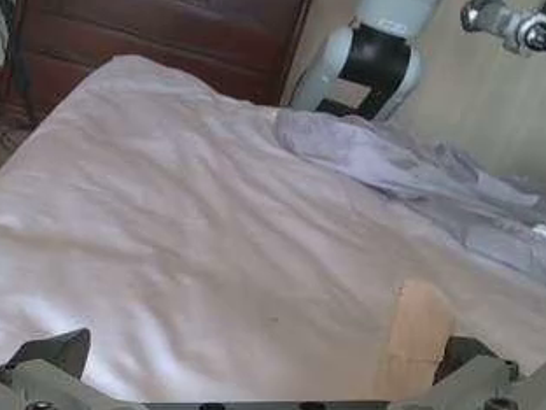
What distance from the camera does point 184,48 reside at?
2.83 metres

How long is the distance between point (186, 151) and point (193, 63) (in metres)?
2.00

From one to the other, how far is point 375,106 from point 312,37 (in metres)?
1.36

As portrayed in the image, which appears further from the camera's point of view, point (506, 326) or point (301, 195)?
point (301, 195)

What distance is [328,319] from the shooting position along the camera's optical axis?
0.58 m

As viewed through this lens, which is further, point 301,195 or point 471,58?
point 471,58

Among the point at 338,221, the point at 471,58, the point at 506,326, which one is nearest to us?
the point at 506,326

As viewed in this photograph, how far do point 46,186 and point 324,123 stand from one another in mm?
563

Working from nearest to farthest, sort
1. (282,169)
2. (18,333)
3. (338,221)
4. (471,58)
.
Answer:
(18,333), (338,221), (282,169), (471,58)

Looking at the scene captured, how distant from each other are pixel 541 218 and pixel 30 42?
227.8 cm

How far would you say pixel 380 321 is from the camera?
2.036ft

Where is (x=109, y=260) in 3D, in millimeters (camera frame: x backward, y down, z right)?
(-541, 44, -131)

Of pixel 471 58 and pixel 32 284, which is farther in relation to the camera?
pixel 471 58

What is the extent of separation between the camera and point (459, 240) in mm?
944

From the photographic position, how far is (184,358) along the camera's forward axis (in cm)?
45.7

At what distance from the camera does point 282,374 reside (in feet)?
1.55

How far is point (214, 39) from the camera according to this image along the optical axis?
9.274 feet

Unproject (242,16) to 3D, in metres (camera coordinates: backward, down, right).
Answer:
(-2.802, -0.771, -0.129)

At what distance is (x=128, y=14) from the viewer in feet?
9.02

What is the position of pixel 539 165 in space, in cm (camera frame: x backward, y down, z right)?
(-361.0, -20.2, 134.0)

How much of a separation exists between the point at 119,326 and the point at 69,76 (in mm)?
2539

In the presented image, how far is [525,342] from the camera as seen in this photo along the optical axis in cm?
69.3

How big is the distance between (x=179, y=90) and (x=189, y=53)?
5.304 feet
